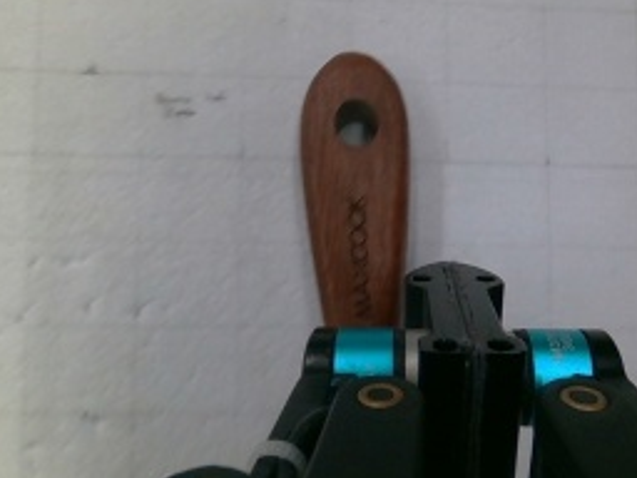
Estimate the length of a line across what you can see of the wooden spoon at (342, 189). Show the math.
Actual size ≈ 2.2 cm
Edges: (304, 189), (406, 189)
Size in pixels = 406 − 304 = 102 px
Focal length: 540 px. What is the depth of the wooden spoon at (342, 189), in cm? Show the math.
Distance = focal length × actual size / size in pixels = 540 × 2.2 / 102 = 11.6 cm
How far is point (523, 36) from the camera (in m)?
0.132
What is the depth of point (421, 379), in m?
0.073
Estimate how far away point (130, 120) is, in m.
0.124
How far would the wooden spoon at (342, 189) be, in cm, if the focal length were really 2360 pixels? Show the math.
Distance = focal length × actual size / size in pixels = 2360 × 2.2 / 102 = 50.9 cm
